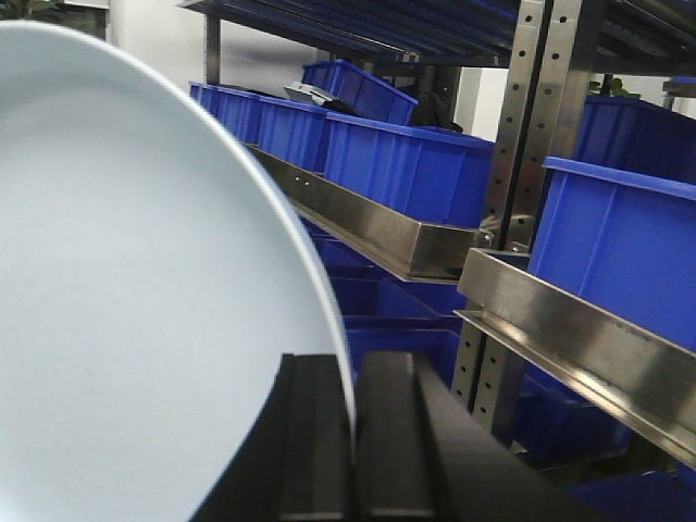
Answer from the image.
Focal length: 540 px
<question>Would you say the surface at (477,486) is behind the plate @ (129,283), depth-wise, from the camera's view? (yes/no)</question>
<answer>No.</answer>
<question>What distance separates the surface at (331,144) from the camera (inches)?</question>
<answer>46.5 in.</answer>
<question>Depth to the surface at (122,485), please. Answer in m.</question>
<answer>0.172 m.</answer>
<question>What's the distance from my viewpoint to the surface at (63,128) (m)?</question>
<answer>0.166 m.</answer>
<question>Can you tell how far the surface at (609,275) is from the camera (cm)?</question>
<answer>62.1 cm.</answer>
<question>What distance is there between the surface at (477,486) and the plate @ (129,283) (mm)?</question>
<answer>129 mm.</answer>
